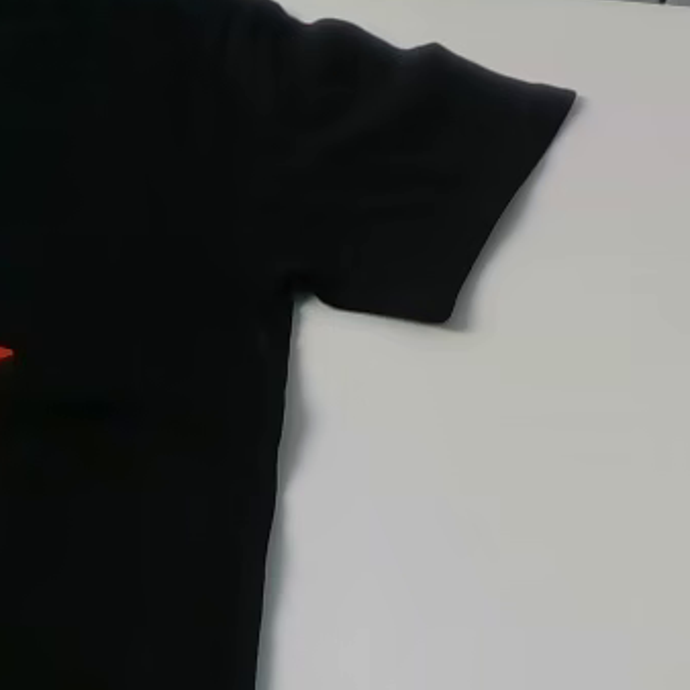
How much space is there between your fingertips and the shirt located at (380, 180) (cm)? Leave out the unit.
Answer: 44.4
